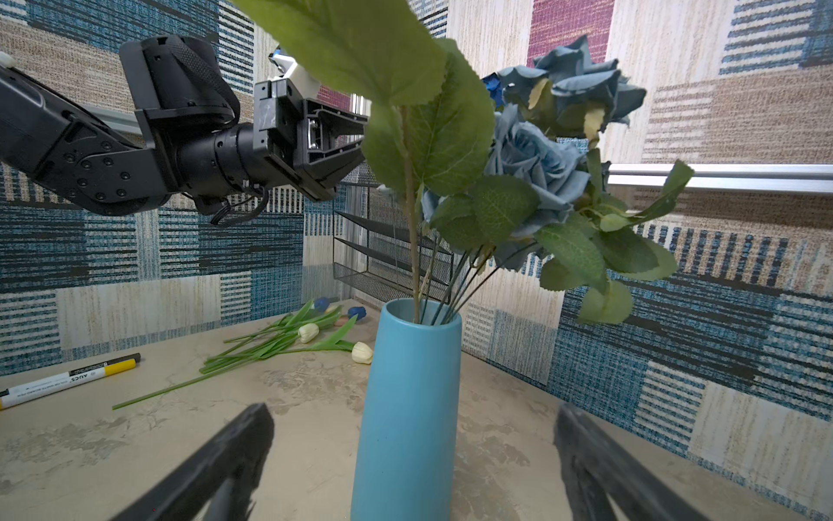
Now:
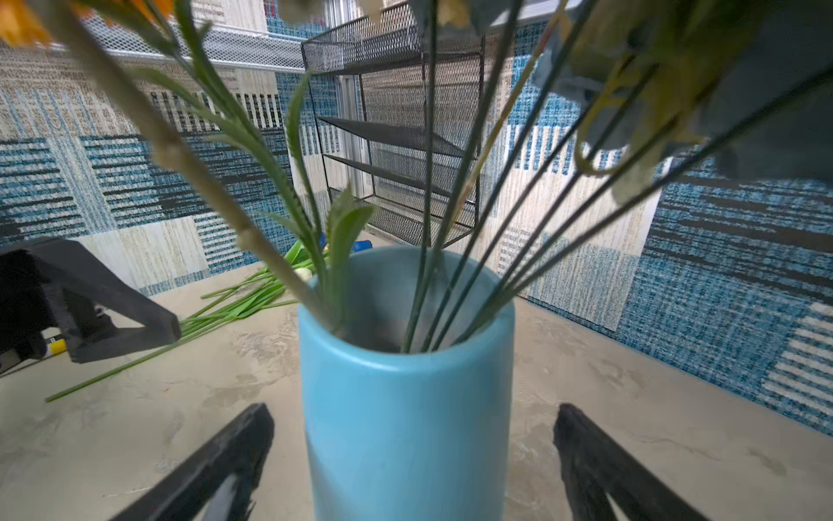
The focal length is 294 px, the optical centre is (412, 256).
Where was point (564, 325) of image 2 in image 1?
[511, 378]
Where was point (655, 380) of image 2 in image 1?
hidden
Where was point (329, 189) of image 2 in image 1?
[334, 263]
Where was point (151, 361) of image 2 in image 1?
[195, 384]
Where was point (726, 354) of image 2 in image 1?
[612, 398]
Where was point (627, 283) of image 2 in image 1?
[551, 348]
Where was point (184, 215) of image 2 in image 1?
[214, 273]
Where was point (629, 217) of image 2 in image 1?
[549, 302]
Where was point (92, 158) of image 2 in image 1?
[161, 223]
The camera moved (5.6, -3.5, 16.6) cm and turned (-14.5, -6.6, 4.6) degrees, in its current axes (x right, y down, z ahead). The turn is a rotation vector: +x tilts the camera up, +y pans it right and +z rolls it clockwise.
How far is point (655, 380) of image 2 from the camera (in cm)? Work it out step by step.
In image 1: hidden, so can't triangulate
Estimated depth: about 33.6 cm
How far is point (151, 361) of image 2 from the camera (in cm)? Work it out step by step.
In image 1: (195, 384)
Lens distortion: small
Without the rotation = (195, 384) rotated by (14.5, 6.6, -4.6) degrees = (263, 310)
Shift in x = 263 - 151 = 112 px
Pixels from centre = 263 - 412 = -149 px
Depth = (focal length * move right - pixels from centre * move ahead) / shift = (294 * 5.6 - (-149) * 16.6) / 112 = (1646.4 - (-2473.4)) / 112 = 4119.8 / 112 = 36.8 cm
